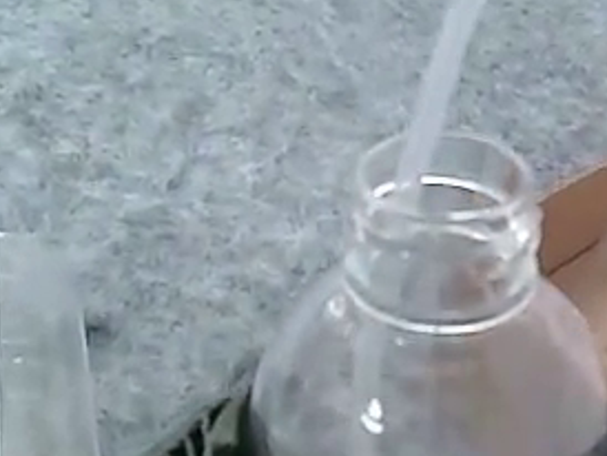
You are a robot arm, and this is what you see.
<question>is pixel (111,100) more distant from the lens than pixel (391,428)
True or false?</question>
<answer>True</answer>
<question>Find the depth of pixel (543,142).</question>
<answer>About 33.0 centimetres.</answer>
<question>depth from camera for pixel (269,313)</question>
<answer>Close to 26.4 centimetres.</answer>
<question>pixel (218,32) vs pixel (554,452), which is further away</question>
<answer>It's pixel (218,32).</answer>
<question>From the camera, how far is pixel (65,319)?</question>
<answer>Somewhere near 25.2 centimetres.</answer>
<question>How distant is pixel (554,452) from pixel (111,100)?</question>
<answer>They're about 21.5 centimetres apart.</answer>
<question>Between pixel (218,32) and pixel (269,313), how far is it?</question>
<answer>Looks like 10.9 centimetres.</answer>
